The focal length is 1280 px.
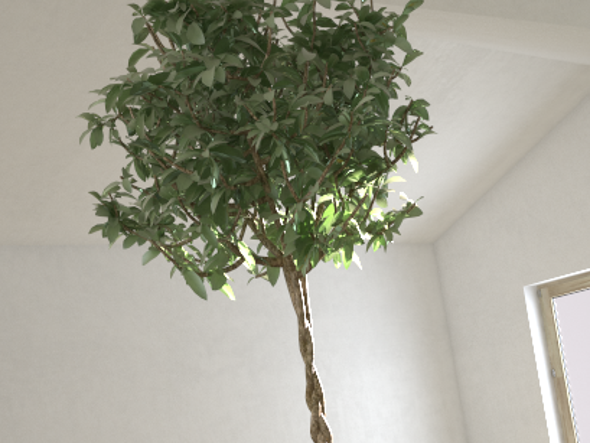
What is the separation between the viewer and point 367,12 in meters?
2.84

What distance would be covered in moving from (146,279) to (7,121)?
2147 mm

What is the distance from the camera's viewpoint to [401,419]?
11.3 metres

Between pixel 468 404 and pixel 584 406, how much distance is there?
122 centimetres

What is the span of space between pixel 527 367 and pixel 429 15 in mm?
5217

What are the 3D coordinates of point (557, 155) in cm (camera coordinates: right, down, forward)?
(224, -58, 1096)

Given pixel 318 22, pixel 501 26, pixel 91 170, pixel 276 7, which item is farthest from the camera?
pixel 91 170

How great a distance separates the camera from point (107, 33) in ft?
25.7

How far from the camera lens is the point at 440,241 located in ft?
39.4

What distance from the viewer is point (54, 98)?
26.7 ft

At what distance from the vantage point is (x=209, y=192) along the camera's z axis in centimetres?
265

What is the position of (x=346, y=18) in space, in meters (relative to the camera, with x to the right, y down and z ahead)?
(0.12, -0.43, 2.86)

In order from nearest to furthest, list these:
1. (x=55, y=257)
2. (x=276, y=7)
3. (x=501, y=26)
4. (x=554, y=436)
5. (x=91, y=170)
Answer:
(x=276, y=7)
(x=501, y=26)
(x=91, y=170)
(x=55, y=257)
(x=554, y=436)

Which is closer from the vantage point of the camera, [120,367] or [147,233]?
[147,233]

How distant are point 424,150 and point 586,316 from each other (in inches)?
81.8

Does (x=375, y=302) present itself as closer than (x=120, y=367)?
No

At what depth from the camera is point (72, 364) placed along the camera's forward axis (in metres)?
9.40

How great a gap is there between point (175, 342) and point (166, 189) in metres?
7.41

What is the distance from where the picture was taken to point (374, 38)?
9.22ft

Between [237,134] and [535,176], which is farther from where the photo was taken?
[535,176]

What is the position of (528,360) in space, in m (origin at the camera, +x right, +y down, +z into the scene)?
(2.05, 1.21, 11.19)

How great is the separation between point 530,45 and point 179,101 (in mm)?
6190

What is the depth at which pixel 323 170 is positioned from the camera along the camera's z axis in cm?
279
